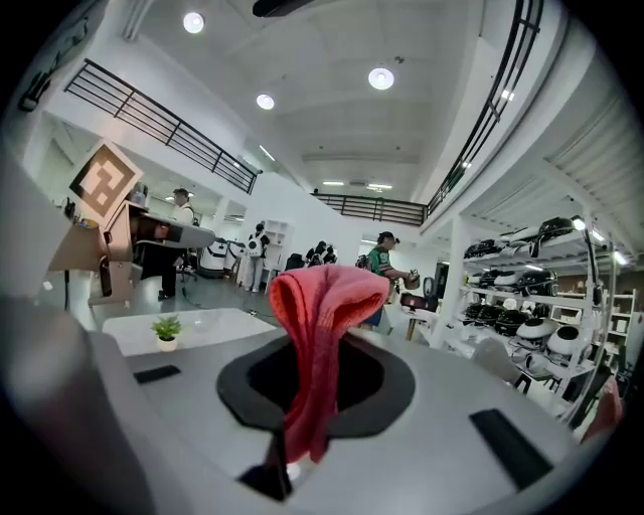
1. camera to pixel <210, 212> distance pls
I'd say 418.9 centimeters.
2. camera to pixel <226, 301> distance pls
I'd say 245.0 centimeters.
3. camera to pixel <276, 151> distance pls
I'd say 498.8 centimeters.
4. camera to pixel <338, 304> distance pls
I'd say 8.3 centimeters.
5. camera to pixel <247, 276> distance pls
I'd say 348.3 centimeters.
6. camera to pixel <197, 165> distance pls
I'd say 284.5 centimeters.
